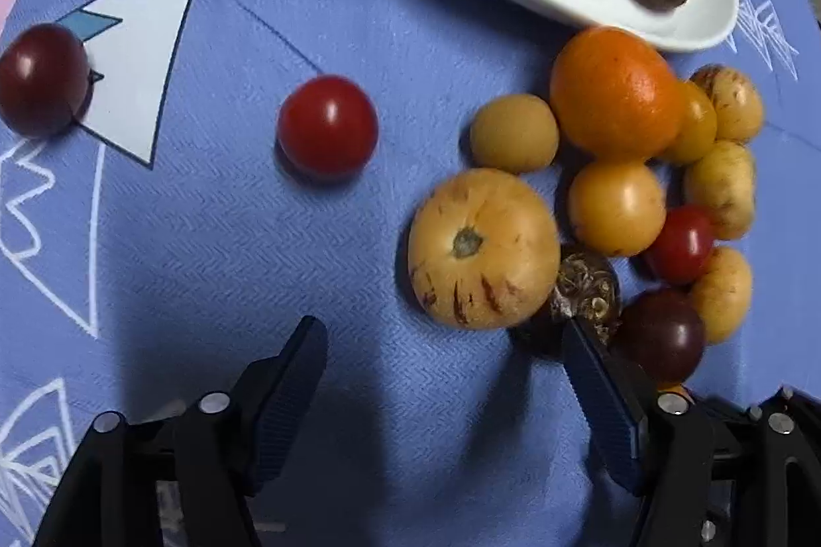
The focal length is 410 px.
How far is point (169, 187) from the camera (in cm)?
11.1
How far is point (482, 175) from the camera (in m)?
0.115
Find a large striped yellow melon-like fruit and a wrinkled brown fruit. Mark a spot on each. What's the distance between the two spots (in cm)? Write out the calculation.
Large striped yellow melon-like fruit: pixel (483, 247), depth ≈ 11.0 cm
Wrinkled brown fruit: pixel (580, 295), depth ≈ 12.7 cm
Difference across the image ≈ 3.8 cm
Depth difference = 12.7 − 11.0 = 1.7 cm
Straight-line distance = √(difference across the image² + depth difference²) = √(3.8² + 1.7²) = 4.2 cm
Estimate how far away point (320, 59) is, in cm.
13.0
